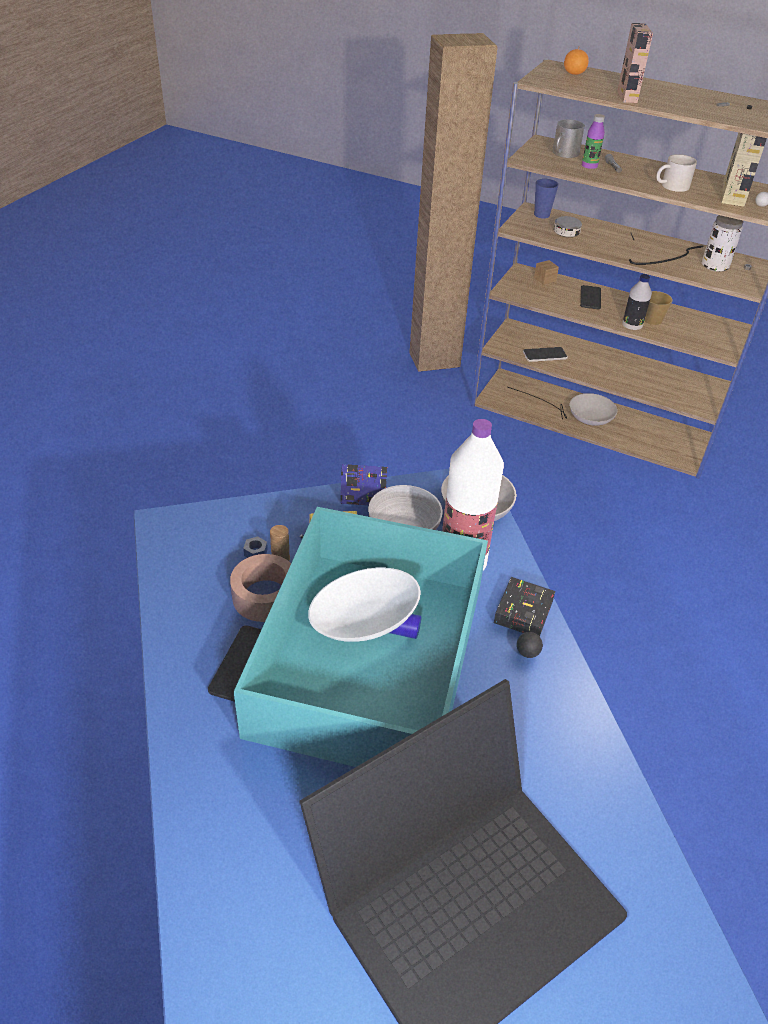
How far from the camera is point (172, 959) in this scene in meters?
1.099

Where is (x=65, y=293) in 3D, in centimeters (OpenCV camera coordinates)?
(-135.1, -92.7, 375.0)

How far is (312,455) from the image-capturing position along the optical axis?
3.033 metres

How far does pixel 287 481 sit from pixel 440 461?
530 millimetres

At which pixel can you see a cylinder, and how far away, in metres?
[280, 541], 1.549 metres

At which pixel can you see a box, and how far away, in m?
(524, 606), 1.505 m

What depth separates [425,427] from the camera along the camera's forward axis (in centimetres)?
317.1

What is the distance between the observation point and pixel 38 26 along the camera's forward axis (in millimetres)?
4154

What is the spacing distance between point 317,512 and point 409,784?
0.541 m

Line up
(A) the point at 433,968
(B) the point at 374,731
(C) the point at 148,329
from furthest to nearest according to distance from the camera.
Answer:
(C) the point at 148,329 → (B) the point at 374,731 → (A) the point at 433,968

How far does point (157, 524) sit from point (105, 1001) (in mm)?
971

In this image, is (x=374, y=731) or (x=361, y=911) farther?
(x=374, y=731)

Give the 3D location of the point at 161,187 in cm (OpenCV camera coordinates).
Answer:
(-114.6, -167.1, 455.3)

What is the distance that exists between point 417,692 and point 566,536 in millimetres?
1500

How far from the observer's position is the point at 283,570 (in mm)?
1522

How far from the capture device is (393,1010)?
1.056 metres

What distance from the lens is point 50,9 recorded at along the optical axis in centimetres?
418.3

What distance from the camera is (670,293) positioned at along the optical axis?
12.959 ft

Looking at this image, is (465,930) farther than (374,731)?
No
